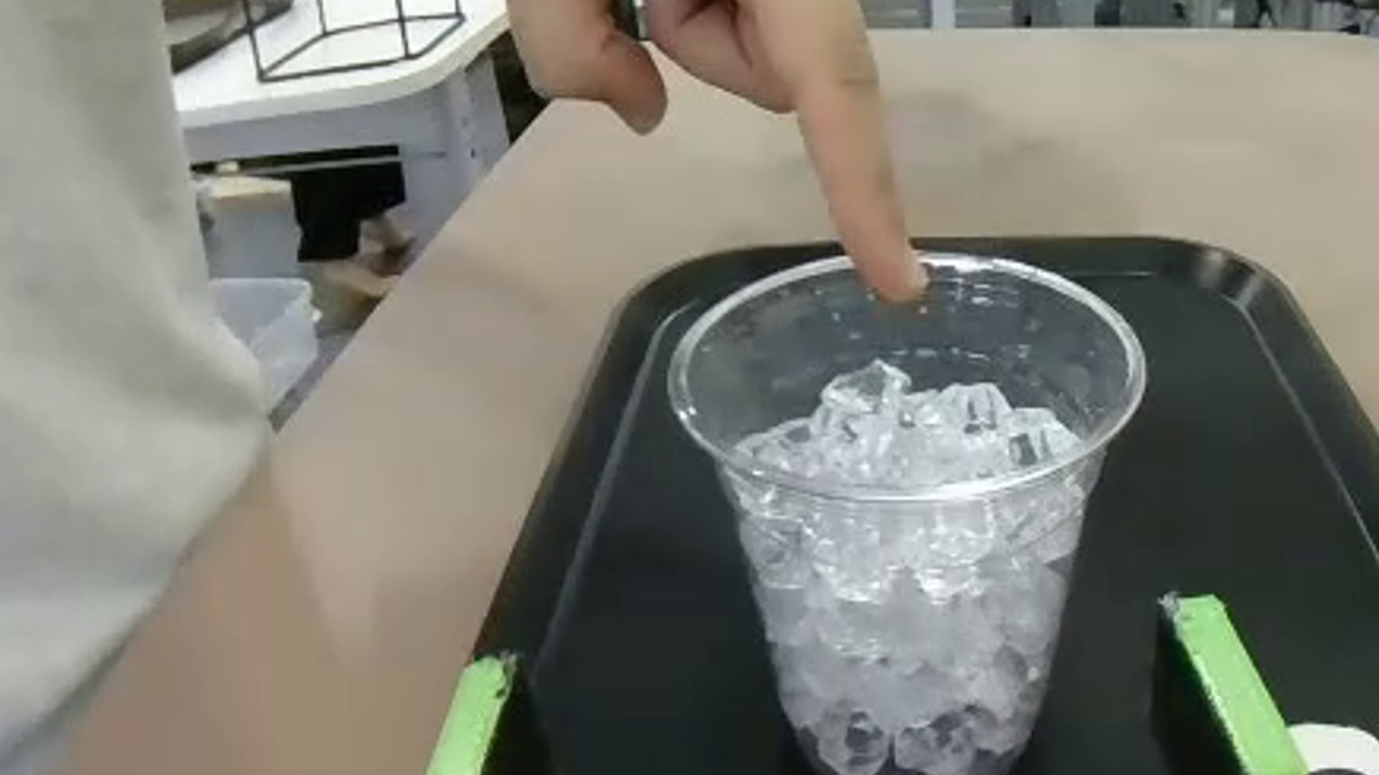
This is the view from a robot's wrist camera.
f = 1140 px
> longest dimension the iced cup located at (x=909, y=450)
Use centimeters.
11.1 centimetres
